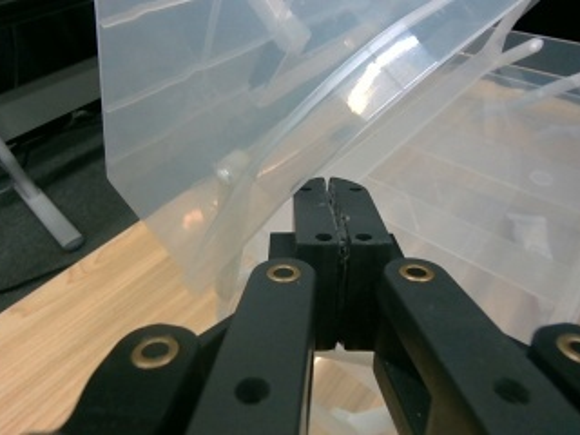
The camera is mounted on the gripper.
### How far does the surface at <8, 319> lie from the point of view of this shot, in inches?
About 13.8 in

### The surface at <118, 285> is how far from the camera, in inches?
About 14.6 in

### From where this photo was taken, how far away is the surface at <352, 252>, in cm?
About 8.5 cm

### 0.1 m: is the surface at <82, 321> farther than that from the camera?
Yes

